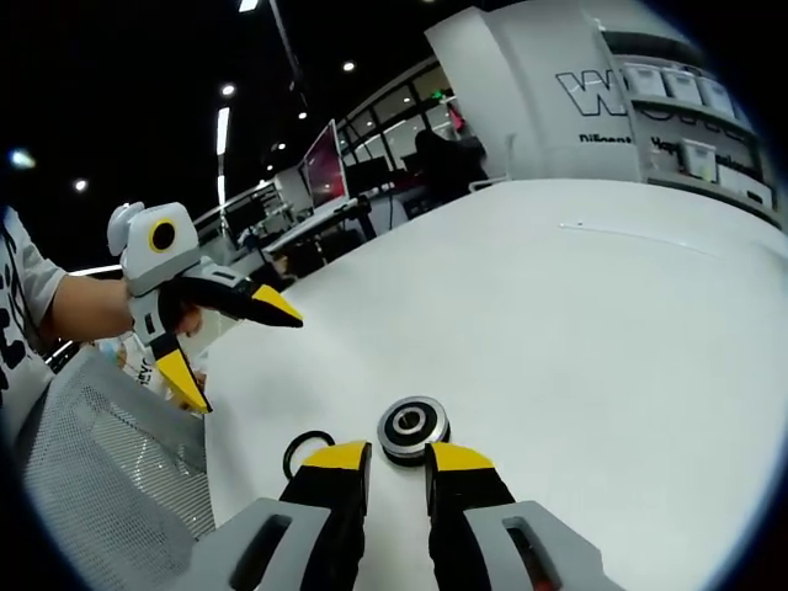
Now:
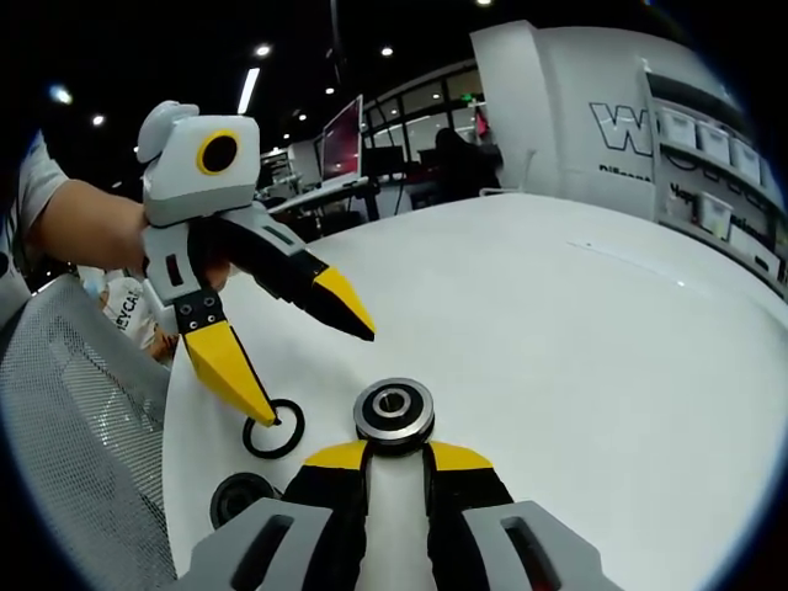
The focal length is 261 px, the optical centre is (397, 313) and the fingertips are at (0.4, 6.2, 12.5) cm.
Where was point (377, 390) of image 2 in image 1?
[395, 411]
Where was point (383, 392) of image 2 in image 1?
[400, 412]
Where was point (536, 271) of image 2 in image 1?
[532, 264]
